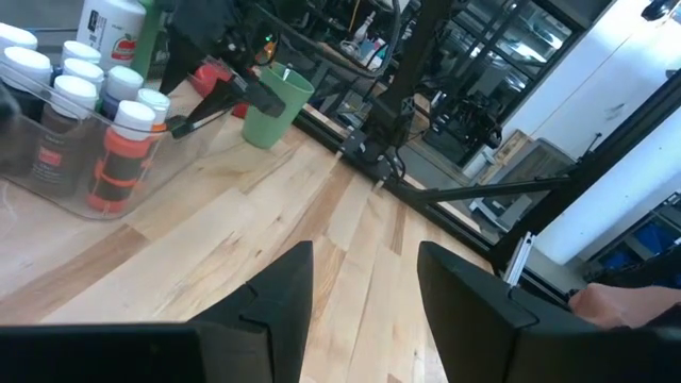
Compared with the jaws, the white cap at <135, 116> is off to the left.
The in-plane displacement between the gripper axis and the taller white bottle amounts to 23 cm left and 10 cm up.
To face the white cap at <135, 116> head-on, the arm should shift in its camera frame up.
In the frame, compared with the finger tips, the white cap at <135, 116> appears higher.
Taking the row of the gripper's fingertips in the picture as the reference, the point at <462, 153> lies above it.
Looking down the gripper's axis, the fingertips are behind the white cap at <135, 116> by 18 cm.
